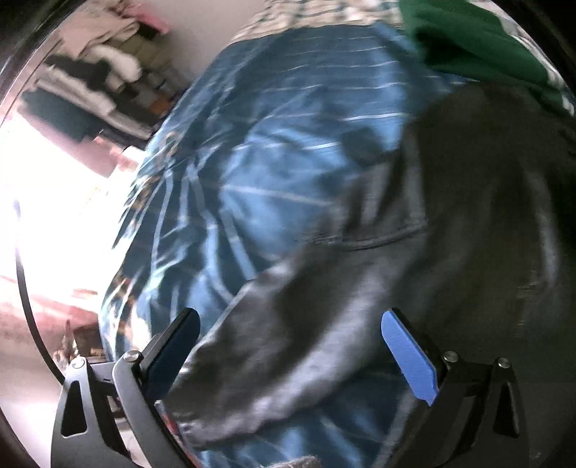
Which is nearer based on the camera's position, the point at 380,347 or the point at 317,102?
the point at 380,347

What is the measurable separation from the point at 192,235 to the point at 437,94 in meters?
0.394

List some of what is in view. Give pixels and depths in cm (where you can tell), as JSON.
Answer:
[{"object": "dark grey garment", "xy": [468, 216], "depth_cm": 15.2}, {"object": "blue striped bedcover", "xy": [270, 126], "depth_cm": 28.3}, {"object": "green garment", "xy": [468, 36]}]

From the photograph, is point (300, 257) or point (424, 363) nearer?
point (424, 363)

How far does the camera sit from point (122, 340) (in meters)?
0.286

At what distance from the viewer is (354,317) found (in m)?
0.174

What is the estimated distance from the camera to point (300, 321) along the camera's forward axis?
0.197 metres

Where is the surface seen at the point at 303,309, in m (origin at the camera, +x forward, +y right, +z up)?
(0.201, 0.013, -0.062)

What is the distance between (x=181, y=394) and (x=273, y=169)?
12.49 inches

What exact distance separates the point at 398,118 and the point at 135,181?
499 mm

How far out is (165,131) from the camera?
38.3 centimetres

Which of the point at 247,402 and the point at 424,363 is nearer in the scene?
the point at 424,363

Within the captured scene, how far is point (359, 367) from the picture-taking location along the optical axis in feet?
0.511

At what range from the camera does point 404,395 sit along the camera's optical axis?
139 millimetres

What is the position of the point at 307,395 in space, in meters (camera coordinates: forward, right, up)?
(0.164, 0.016, -0.137)

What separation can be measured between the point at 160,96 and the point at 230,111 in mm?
1629

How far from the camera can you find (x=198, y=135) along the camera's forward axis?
1.106ft

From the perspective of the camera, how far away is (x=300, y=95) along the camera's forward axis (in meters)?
0.280
